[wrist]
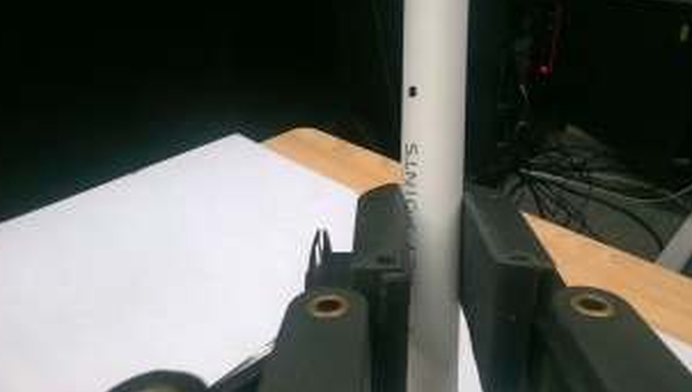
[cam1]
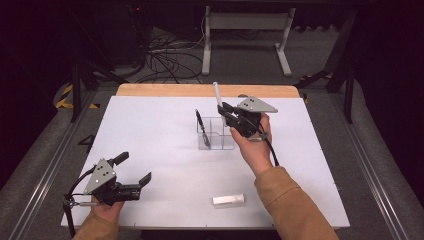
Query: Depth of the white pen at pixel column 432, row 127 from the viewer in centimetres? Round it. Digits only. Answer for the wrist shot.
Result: 8
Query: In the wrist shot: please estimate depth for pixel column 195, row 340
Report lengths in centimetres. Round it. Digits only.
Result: 33
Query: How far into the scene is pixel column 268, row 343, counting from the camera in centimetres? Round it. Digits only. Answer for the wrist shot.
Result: 32
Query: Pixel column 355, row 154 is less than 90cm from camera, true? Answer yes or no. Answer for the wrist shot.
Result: yes
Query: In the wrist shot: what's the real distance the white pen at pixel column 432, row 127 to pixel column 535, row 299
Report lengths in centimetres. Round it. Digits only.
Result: 3
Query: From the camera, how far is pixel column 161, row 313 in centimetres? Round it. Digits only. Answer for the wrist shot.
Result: 35
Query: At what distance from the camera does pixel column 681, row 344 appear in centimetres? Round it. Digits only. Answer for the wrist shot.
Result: 30
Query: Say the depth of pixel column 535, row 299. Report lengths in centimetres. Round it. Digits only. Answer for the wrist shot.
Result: 7
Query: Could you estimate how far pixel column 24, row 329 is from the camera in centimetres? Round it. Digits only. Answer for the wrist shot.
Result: 34
